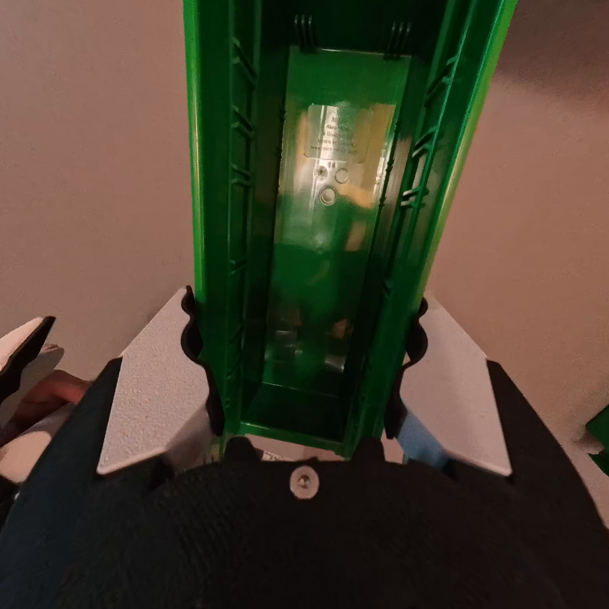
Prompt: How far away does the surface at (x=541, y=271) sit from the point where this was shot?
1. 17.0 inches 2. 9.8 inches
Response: 2. 9.8 inches

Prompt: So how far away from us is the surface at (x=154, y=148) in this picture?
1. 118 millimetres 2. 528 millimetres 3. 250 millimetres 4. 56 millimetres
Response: 3. 250 millimetres

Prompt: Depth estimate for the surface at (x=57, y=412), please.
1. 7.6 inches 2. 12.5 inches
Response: 1. 7.6 inches

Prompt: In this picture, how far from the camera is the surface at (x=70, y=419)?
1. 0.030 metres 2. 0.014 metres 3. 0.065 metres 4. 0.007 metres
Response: 3. 0.065 metres

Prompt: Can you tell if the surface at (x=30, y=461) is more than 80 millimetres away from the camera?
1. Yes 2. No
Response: 1. Yes

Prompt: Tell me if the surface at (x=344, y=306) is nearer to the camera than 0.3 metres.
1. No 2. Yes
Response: 2. Yes

